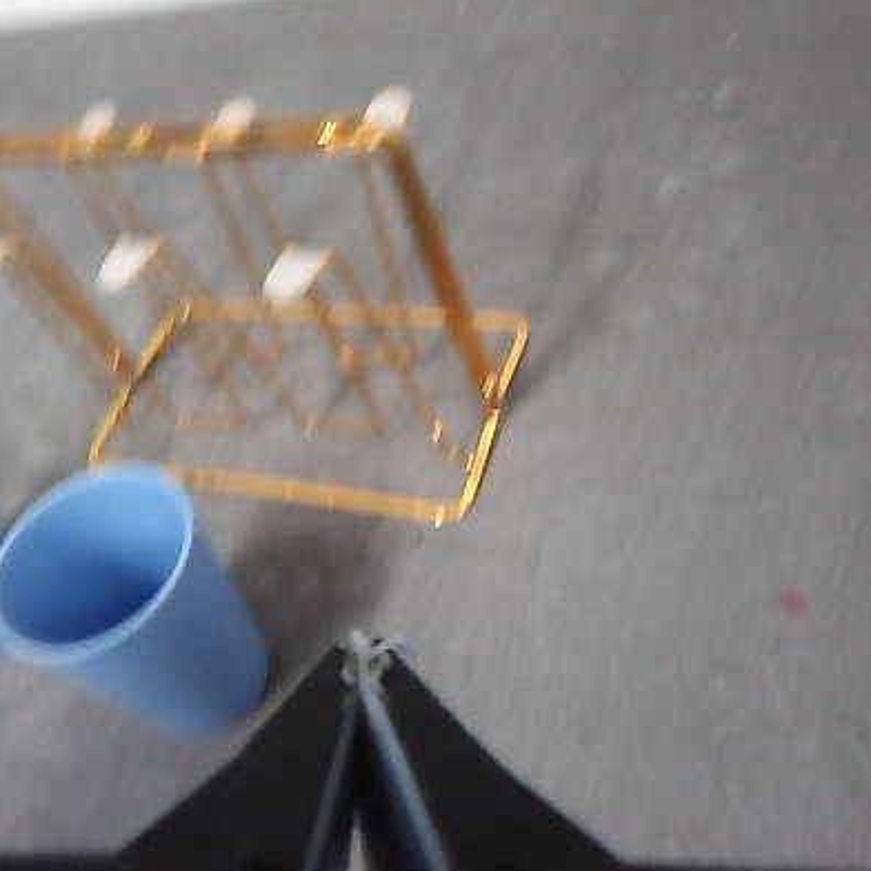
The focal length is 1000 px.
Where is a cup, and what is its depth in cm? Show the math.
Position in the image: (114, 598)
Edges: (11, 528), (263, 645)
Apparent span = √((263 - 11)² + (645 - 528)²) = 278 px
Physical span ≈ 11.4 cm
Distance = focal length × physical span / apparent span = 1000 × 11.4 / 278 = 41.0 cm
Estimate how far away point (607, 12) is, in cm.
65.4
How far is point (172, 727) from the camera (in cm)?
42.4
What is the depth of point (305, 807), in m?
0.09
